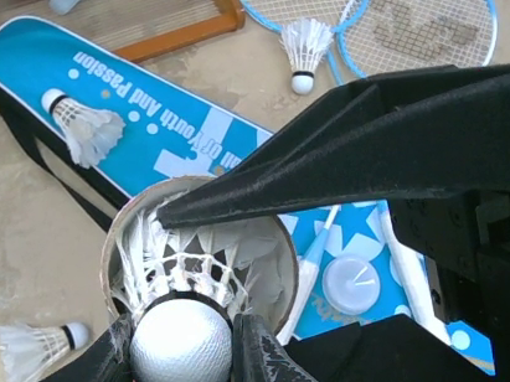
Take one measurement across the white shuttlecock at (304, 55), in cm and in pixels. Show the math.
Real size ~ 4.9 cm
Endpoints: (283, 47), (320, 62)
Apparent size = sqrt((320 - 283)**2 + (62 - 47)**2) = 40 px
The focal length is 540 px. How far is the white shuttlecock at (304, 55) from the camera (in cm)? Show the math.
Depth = focal length * real size / apparent size = 540 * 4.9 / 40 = 66.2 cm
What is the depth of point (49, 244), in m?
0.562
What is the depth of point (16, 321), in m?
0.534
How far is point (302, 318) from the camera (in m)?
0.571
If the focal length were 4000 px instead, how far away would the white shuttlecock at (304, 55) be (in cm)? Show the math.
Depth = focal length * real size / apparent size = 4000 * 4.9 / 40 = 490.0 cm
